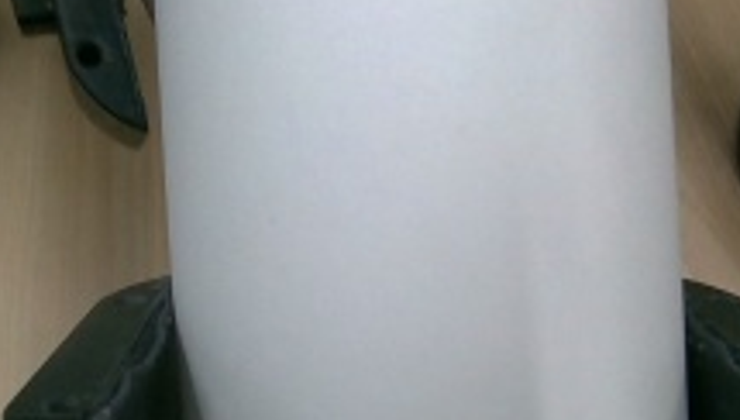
Q: Kindly provide the distance between the spot at pixel <631, 149> and the spot at pixel <507, 56>. [cm]
A: 1.6 cm
Q: how far away is the spot at pixel <617, 394> from the spot at pixel <280, 84>
[cm]
A: 4.3 cm
Q: How far is the spot at pixel <617, 394> from where the picture was taken, in cm?
A: 7.0 cm
Q: what depth is the spot at pixel <445, 129> at
[cm]
A: 6.8 cm
Q: How far away from the viewer does the spot at pixel <280, 84> sit, in cm?
A: 7.1 cm
